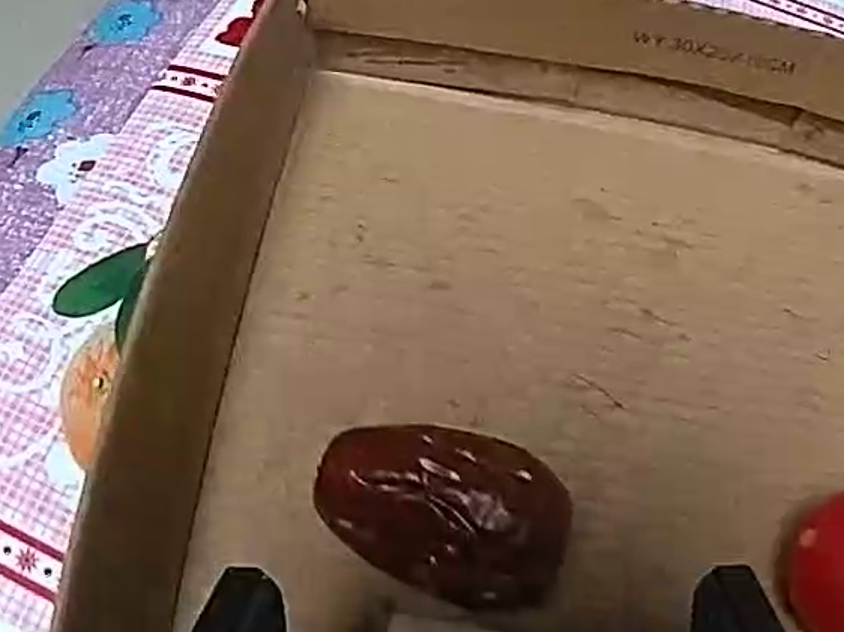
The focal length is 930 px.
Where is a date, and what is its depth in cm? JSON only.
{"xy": [442, 514], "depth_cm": 14.9}
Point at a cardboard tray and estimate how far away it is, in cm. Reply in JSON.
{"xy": [681, 50], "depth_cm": 21.1}
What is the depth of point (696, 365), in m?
0.197
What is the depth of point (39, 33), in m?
1.254
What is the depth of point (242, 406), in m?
0.179
